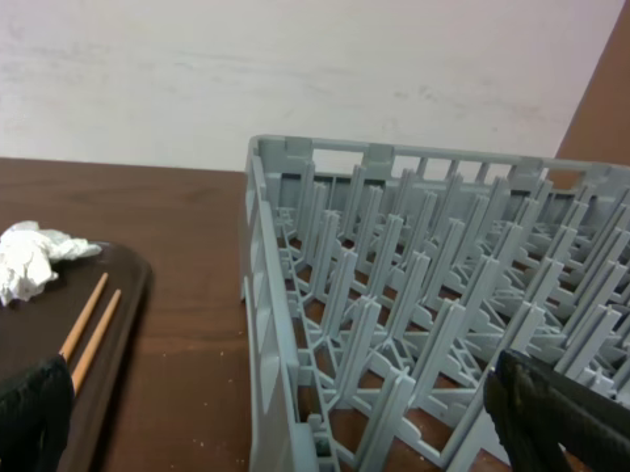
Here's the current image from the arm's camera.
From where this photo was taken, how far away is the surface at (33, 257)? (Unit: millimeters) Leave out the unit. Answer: 321
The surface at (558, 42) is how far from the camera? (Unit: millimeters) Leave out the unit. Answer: 608
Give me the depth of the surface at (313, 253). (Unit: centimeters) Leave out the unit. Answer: 41.6
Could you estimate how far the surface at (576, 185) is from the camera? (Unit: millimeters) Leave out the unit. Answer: 549
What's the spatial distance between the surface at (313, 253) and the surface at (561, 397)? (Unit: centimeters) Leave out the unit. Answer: 34.2
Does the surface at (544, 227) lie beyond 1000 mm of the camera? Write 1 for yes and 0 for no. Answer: 0
